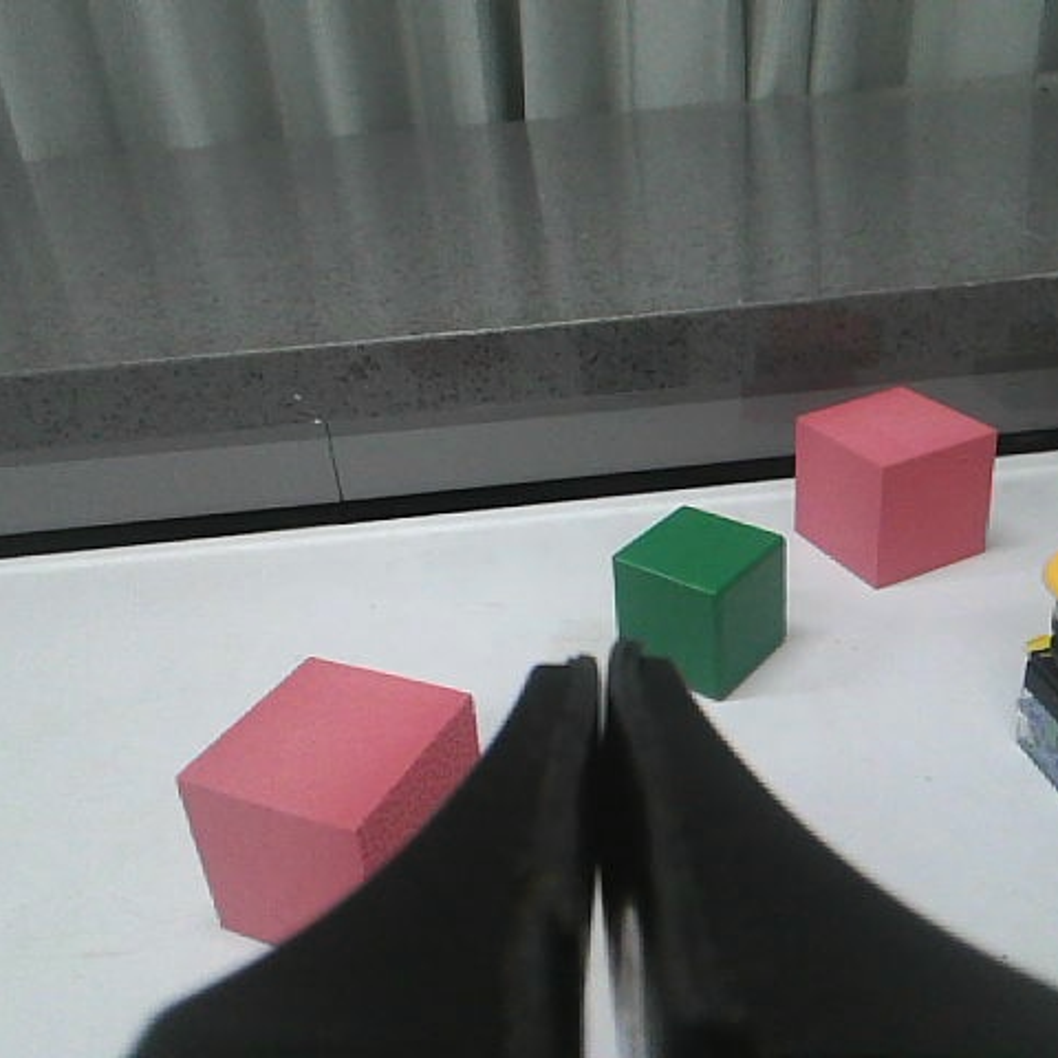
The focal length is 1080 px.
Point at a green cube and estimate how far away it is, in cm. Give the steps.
Position in the image: (702, 598)
Edges: (699, 510), (699, 693)
Span in pixels = 693 − 510 = 183 px
Actual span ≈ 7.2 cm
Distance from the camera = focal length × actual span ÷ span in pixels = 1080 × 7.2 ÷ 183 = 42.5 cm
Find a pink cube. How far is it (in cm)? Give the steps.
Position in the image: (329, 790)
Edges: (208, 883), (431, 683)
Span in pixels = √((431 − 208)² + (883 − 683)²) = 300 px
Actual span ≈ 8.4 cm
Distance from the camera = focal length × actual span ÷ span in pixels = 1080 × 8.4 ÷ 300 = 30.2 cm
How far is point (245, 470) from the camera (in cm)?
54.1
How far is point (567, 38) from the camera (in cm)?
101.7
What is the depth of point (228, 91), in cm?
102.8
